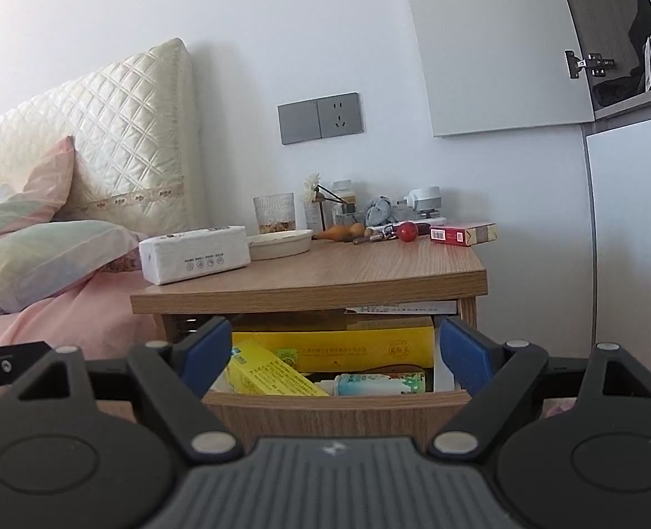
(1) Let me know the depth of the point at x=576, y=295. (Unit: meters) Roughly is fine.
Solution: About 0.78 meters
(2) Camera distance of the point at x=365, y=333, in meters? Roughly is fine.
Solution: About 0.44 meters
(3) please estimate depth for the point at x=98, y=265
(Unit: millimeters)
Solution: About 575 millimeters
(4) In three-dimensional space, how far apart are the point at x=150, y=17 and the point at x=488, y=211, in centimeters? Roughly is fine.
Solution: About 93 centimeters
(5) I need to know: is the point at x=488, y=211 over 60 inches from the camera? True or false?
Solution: False
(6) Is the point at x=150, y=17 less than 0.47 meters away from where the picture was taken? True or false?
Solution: False
